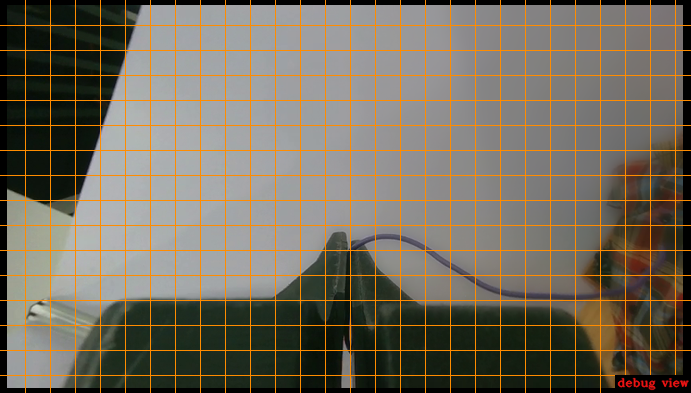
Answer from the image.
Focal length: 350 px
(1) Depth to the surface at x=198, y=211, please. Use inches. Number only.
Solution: 24.1
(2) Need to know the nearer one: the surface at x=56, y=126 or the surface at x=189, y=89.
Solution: surface at x=189, y=89
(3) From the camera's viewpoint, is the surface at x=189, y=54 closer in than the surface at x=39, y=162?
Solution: yes
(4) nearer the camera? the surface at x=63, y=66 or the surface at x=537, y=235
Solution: surface at x=537, y=235
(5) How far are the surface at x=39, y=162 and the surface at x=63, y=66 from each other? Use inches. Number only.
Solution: 27.1
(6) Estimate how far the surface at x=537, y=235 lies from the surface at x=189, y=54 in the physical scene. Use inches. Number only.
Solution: 26.5
